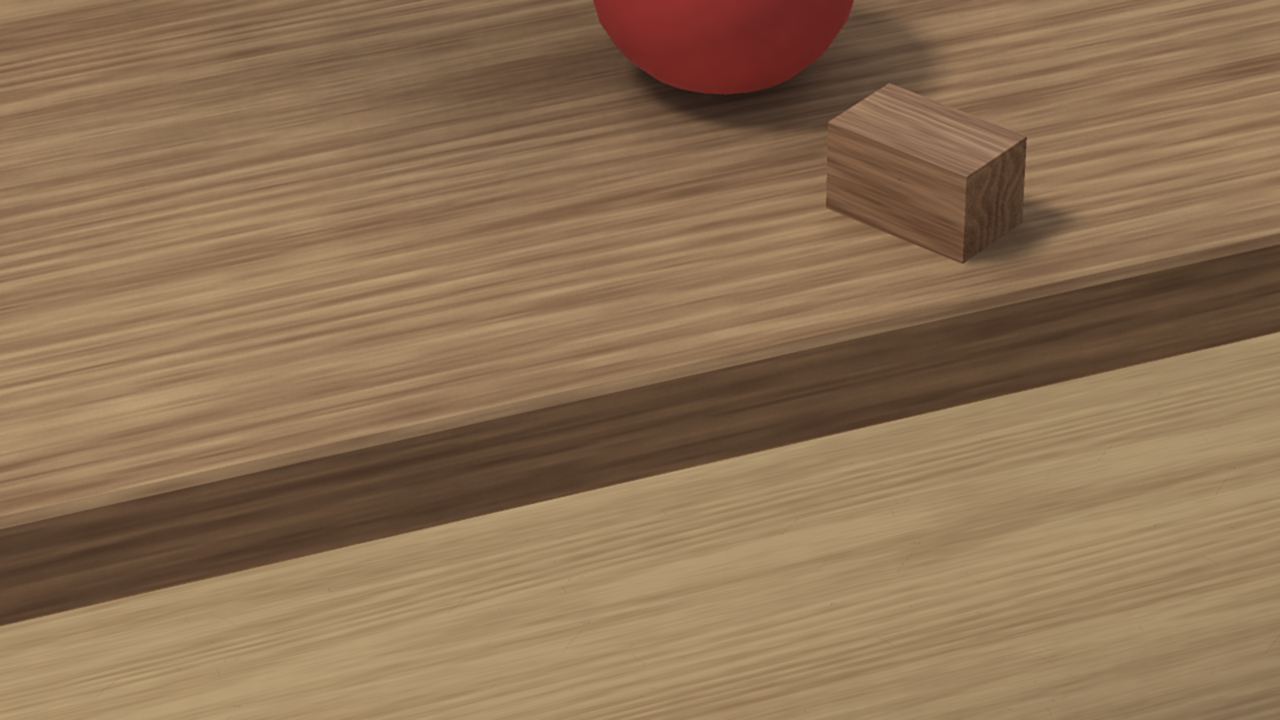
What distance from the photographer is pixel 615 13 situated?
112.0 centimetres

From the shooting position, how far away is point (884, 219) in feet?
3.56

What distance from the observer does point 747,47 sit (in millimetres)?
1111

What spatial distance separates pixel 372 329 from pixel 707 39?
12.5 centimetres

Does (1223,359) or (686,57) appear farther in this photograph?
(1223,359)

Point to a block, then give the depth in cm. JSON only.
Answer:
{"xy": [926, 172], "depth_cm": 106.8}

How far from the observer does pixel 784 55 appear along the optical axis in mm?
1117

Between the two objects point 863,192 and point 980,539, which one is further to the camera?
point 980,539

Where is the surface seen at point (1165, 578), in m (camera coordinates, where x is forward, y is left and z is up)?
(2.259, -0.272, -0.113)

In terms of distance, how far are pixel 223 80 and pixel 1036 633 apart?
113.3cm

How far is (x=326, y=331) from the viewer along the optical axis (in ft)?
3.44

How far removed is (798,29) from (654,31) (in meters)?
0.04

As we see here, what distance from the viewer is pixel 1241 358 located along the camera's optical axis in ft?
7.99

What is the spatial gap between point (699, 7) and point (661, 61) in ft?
0.07

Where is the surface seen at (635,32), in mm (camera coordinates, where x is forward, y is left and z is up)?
(1118, 1, 84)

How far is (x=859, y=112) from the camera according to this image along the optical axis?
1.09m

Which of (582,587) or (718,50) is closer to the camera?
(718,50)

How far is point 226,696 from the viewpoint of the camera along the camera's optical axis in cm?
217.7
